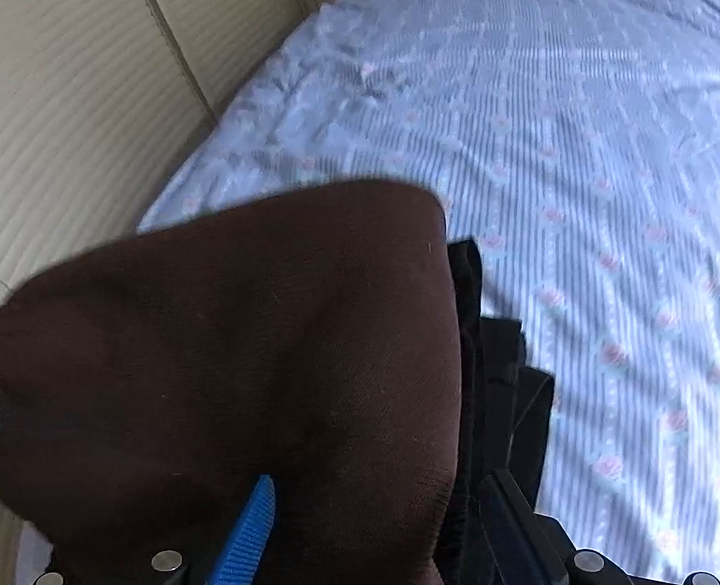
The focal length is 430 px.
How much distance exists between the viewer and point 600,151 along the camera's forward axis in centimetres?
39.4

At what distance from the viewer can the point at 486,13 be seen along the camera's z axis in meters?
0.661

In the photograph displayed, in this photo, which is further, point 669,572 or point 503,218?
point 503,218

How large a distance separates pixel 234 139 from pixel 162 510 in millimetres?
537

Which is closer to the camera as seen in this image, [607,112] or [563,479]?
[563,479]

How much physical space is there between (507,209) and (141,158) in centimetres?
107.1

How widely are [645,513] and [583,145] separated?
1.208 ft

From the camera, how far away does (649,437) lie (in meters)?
0.237

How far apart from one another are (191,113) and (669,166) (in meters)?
1.277

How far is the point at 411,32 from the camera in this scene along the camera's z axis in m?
0.651

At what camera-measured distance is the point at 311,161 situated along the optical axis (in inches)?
18.72

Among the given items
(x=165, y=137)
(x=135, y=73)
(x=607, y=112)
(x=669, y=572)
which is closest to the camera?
(x=669, y=572)

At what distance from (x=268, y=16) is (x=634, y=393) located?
1.760 meters

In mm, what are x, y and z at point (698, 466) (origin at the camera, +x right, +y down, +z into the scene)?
(242, 112, 214)

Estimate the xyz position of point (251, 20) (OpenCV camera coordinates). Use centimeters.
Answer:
(-40.6, -104.7, 134.7)

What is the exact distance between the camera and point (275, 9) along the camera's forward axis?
1450 mm

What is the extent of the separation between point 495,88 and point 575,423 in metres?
0.428

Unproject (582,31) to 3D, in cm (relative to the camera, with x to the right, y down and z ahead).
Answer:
(37.5, -47.9, 57.5)

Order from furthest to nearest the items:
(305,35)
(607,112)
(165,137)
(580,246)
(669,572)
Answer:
(165,137), (305,35), (607,112), (580,246), (669,572)

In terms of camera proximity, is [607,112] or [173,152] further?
[173,152]

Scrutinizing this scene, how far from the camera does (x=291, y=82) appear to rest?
619mm

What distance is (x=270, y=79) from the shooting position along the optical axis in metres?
0.651

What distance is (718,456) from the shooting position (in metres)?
0.212
